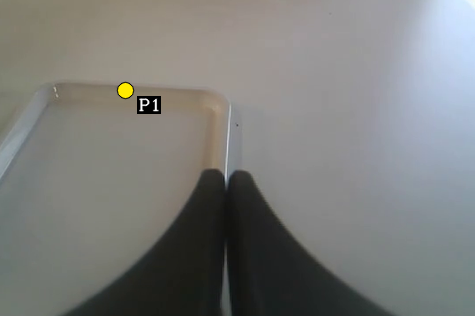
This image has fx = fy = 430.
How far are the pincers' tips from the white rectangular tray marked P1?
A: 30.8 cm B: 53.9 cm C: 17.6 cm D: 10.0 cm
A
